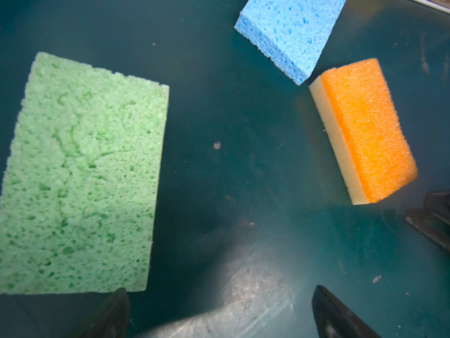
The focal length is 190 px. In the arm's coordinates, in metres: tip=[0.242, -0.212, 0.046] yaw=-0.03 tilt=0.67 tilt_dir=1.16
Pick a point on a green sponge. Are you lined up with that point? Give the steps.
Green sponge: at (79, 175)
Going straight down, the gripper lands at: (202, 271)
Error right in the picture ≈ -0.070 m
Error up in the picture ≈ 0.055 m
Picture right, in the arm's axes = (cos(yaw), sin(yaw)) = (cos(-0.03), sin(-0.03)) = (1.000, -0.030)
Picture up, in the arm's axes = (-sin(yaw), cos(yaw)) = (0.030, 1.000)
Move = error right * picture right + error up * picture up = -0.070 * (1.000, -0.030) + 0.055 * (0.030, 1.000) = (-0.068, 0.057) m
Target = tip + move = (0.242, -0.212) + (-0.068, 0.057) = (0.174, -0.155) m
Distance to move = sqrt((-0.068)^2 + 0.057^2) = 0.089 m
Lined up (within 0.02 m)? 0.089 >= 0.02, so no
